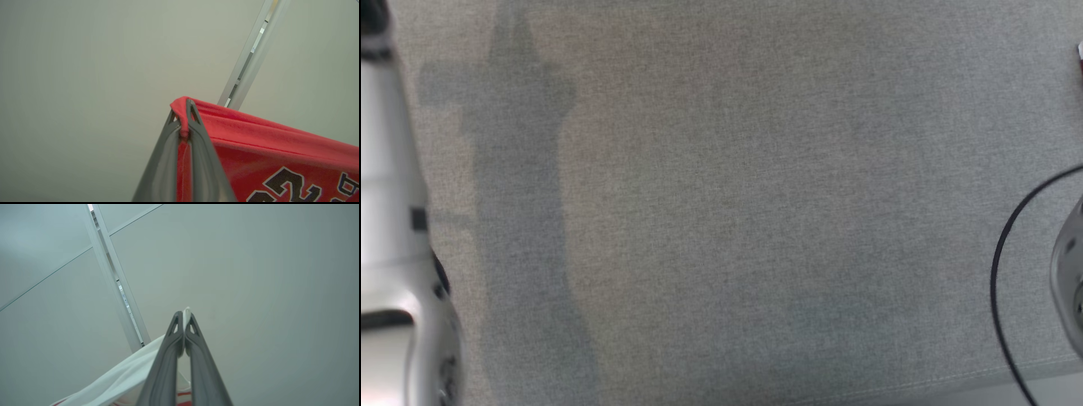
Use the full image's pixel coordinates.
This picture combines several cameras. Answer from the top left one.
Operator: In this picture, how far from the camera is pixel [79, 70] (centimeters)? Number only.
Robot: 36.8
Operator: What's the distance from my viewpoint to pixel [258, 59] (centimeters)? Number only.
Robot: 42.0
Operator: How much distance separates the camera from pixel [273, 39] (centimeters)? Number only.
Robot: 41.5
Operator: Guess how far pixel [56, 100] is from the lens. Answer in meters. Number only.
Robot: 0.371
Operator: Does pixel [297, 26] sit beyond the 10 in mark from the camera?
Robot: Yes.
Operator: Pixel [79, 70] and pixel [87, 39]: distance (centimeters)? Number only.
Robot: 8.9
